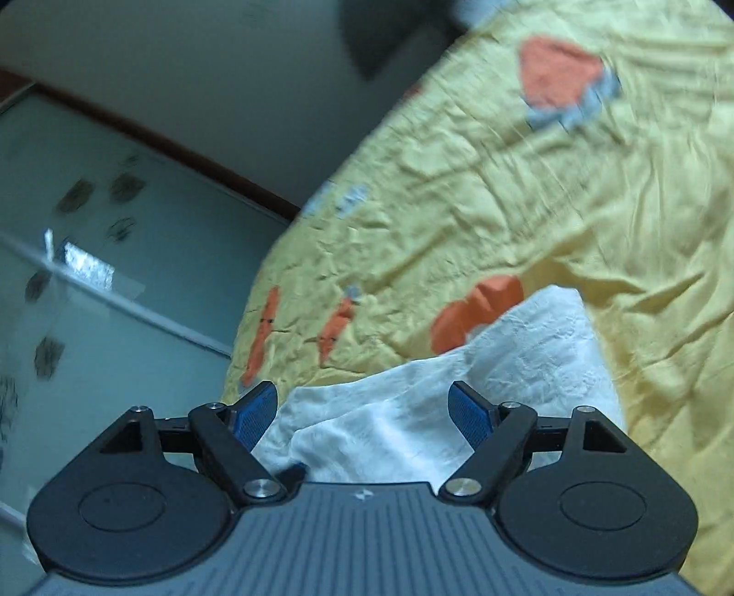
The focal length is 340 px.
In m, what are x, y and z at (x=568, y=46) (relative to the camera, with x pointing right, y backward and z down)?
(0.202, -0.217, -0.255)

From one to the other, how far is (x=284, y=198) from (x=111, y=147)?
91.6 centimetres

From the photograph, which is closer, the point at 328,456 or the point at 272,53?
the point at 328,456

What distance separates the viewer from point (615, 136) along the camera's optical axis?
0.510 ft

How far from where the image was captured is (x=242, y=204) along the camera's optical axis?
1.49 m

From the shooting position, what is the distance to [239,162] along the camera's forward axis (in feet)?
4.66

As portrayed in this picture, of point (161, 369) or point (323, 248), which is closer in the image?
point (323, 248)

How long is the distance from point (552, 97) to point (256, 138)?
4.561ft

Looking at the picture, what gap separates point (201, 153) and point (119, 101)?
53.1 centimetres

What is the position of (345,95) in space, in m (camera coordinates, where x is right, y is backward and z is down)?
(-0.068, -1.166, -0.823)

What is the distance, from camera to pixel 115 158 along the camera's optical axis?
3.652ft

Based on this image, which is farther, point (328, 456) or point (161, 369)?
point (161, 369)

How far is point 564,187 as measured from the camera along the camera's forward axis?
0.604 feet

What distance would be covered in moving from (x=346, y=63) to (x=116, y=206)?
1040 millimetres

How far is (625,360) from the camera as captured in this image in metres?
0.12

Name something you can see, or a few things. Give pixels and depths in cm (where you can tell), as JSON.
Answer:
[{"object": "towel", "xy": [504, 367], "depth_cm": 15.2}, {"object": "frosted glass door", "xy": [92, 283]}, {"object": "bedspread", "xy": [574, 206], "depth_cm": 17.3}]

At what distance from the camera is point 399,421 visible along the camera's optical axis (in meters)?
0.20

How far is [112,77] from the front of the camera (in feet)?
3.19
